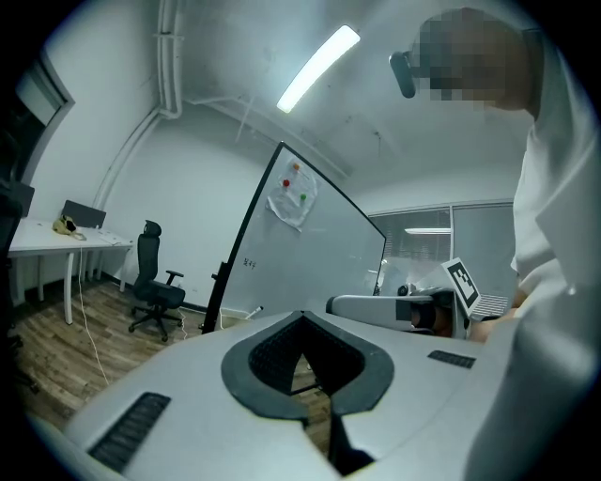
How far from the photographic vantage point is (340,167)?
2.810 metres

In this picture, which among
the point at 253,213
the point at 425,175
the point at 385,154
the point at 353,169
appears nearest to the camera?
the point at 253,213

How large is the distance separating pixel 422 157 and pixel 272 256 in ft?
8.816

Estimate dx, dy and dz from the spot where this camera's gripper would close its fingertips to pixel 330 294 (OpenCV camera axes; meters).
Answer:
(0.163, 0.253, 0.683)

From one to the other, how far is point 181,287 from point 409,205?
11.865 feet

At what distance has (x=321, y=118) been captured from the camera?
6.496 feet

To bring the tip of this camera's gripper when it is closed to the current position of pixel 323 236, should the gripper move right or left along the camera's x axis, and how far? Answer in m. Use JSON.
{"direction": "right", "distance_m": 0.111}

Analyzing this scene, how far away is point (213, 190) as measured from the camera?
2015 millimetres

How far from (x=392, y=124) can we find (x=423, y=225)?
5.445 ft

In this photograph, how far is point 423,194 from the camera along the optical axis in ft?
5.089

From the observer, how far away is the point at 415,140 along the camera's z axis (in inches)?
65.82

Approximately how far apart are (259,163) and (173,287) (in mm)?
2462

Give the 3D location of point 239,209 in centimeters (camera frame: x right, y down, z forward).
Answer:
(-104.2, -55.4, 228.8)

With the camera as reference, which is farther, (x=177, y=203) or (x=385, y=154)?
(x=385, y=154)

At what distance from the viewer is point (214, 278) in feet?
1.460

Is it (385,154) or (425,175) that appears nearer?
(425,175)

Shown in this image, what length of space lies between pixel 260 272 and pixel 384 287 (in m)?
1.777

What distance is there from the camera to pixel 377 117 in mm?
1599

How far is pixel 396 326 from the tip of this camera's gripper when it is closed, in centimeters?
8.1

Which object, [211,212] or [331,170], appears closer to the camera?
[211,212]

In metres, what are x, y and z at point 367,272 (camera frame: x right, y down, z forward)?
(0.529, 0.243, 1.049)

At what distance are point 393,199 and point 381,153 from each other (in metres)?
1.073

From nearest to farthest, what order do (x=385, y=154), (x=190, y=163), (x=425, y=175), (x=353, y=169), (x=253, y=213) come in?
1. (x=253, y=213)
2. (x=425, y=175)
3. (x=190, y=163)
4. (x=385, y=154)
5. (x=353, y=169)

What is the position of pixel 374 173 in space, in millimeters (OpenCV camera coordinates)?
(1393, -1312, 2366)

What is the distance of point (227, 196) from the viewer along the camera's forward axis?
2.157m

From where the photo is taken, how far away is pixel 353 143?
2277mm

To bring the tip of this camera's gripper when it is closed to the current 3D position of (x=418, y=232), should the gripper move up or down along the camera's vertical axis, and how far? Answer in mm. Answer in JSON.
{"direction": "up", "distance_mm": 181}
